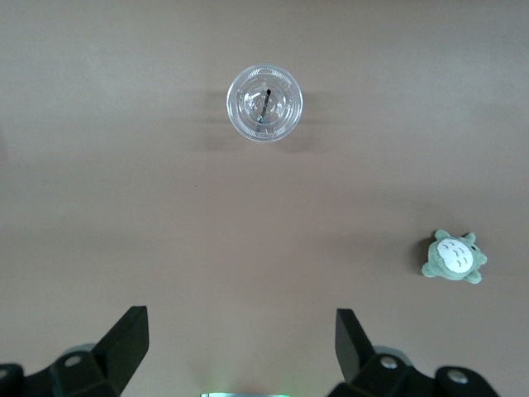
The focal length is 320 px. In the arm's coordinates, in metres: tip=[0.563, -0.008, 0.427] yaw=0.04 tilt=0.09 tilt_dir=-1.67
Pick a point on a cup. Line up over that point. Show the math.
Cup: pixel (264, 104)
Spot straight below the gripper: (261, 183)
Error right in the picture ≈ 0.009 m
Error up in the picture ≈ 0.128 m
Picture right, in the arm's axes = (cos(yaw), sin(yaw)) = (cos(0.04), sin(0.04)) = (0.999, 0.040)
Picture up, in the arm's axes = (-sin(yaw), cos(yaw)) = (-0.040, 0.999)
Move = error right * picture right + error up * picture up = 0.009 * (0.999, 0.040) + 0.128 * (-0.040, 0.999) = (0.004, 0.128) m
Goal = tip + move = (0.563, -0.008) + (0.004, 0.128) = (0.567, 0.120) m
Distance to move = sqrt(0.004^2 + 0.128^2) = 0.128 m
Lined up to begin with (within 0.02 m)? 0.128 >= 0.02, so no
